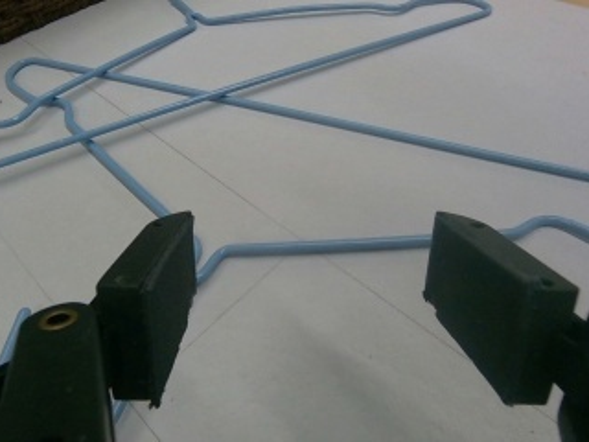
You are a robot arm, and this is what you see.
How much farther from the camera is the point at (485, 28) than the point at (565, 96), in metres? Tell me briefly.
I'd say 0.049m.
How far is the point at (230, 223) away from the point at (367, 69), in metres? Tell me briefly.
Around 0.148m, point to point.
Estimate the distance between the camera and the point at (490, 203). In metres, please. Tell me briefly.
The point at (490, 203) sits about 0.193m away.
